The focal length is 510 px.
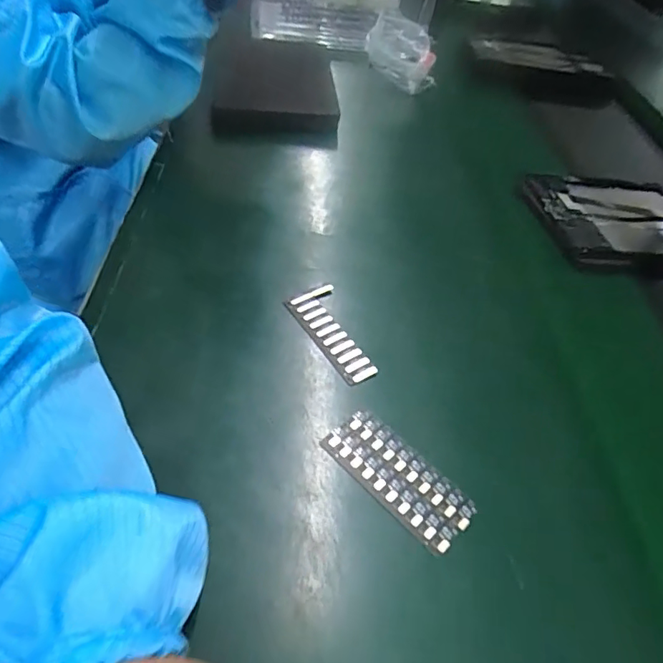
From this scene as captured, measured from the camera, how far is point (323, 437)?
0.338 meters

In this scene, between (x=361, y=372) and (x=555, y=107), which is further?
(x=555, y=107)

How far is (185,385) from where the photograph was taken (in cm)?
36.8

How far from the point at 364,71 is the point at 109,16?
0.426 metres

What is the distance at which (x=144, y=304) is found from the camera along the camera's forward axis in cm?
42.6

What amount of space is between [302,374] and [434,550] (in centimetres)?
14.4

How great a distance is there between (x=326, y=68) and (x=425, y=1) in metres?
0.471

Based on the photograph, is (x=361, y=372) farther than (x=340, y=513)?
Yes

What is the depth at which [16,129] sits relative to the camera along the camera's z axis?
52.0 centimetres

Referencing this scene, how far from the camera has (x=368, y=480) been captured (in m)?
0.319

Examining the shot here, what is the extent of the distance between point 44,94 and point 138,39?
0.102 meters

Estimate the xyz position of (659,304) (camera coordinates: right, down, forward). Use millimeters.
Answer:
(305, -25, 477)

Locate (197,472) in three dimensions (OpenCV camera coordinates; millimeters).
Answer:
(-81, 86, 313)

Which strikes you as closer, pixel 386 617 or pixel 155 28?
pixel 386 617

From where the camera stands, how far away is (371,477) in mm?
321

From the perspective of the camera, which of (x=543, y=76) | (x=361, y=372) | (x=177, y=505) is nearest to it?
(x=177, y=505)

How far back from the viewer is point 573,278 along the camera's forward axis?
0.479 m

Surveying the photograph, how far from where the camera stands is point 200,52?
50.9 centimetres

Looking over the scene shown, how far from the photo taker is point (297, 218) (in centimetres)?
51.2

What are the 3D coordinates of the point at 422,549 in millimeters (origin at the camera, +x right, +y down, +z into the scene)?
(52, 125, 293)

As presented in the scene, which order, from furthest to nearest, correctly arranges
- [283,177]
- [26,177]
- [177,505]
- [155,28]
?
[26,177] → [283,177] → [155,28] → [177,505]

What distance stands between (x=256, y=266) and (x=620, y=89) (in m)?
0.686

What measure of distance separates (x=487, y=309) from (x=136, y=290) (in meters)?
0.305
